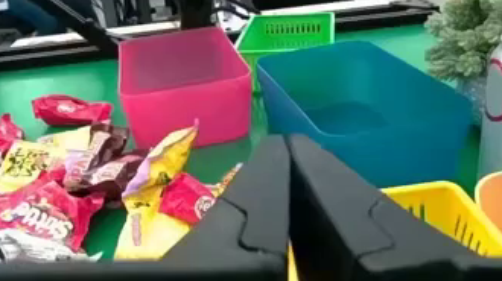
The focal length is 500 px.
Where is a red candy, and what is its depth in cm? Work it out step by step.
Position in the image: (58, 110)
Edges: (34, 110), (111, 110)
Span in pixels = 111 - 34 = 77 px
Actual span ≈ 8.9 cm
Depth = focal length * actual span / span in pixels = 500 * 8.9 / 77 = 57.8 cm
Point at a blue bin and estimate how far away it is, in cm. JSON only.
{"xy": [349, 96], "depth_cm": 53.9}
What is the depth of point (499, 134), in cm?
33.4
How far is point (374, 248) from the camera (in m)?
0.060
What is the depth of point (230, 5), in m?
0.807
